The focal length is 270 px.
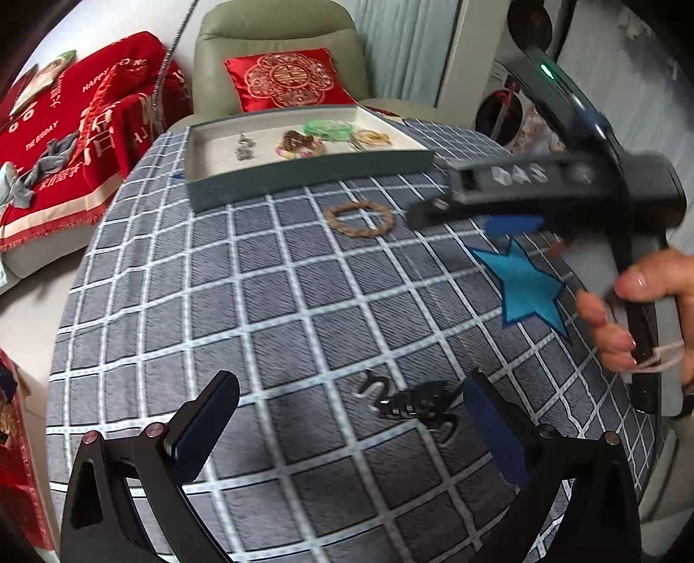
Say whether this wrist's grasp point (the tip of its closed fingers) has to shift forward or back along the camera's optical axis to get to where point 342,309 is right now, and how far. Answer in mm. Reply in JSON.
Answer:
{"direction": "forward", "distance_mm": 43}

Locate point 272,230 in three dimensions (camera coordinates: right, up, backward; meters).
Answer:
(-0.064, 0.055, -0.211)

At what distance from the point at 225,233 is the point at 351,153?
0.146 m

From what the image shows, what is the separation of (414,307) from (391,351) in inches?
1.54

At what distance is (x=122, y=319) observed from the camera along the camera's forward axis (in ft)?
0.473

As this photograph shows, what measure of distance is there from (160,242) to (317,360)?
0.177m

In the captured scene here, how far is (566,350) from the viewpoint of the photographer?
0.580ft

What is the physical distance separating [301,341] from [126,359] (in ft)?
0.409

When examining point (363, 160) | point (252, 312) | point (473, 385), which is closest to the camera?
point (473, 385)

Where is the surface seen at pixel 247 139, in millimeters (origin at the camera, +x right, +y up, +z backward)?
(-142, 218, -306)

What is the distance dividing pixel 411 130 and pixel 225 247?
1.419 feet

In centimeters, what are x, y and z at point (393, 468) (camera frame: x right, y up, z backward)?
(2.3, -9.0, -11.8)

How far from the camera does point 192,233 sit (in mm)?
200

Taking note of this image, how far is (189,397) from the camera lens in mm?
125

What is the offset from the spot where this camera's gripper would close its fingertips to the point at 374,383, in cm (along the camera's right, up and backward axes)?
(1.4, -1.5, -1.6)

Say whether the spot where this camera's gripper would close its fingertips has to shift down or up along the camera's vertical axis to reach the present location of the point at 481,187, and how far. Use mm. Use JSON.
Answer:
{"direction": "up", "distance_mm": 82}

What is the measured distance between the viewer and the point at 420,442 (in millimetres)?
128

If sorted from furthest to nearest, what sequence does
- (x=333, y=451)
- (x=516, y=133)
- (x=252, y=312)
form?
(x=516, y=133)
(x=252, y=312)
(x=333, y=451)

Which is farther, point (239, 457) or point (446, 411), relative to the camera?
point (446, 411)

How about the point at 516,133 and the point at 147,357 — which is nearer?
the point at 147,357

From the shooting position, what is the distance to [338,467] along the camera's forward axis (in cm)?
11.6

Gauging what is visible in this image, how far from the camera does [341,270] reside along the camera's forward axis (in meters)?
0.194

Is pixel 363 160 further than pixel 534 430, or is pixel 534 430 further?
pixel 363 160

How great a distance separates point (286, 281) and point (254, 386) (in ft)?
0.250

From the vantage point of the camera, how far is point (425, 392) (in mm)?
145

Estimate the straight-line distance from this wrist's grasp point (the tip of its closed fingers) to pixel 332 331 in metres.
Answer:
0.037

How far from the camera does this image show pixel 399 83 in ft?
3.037
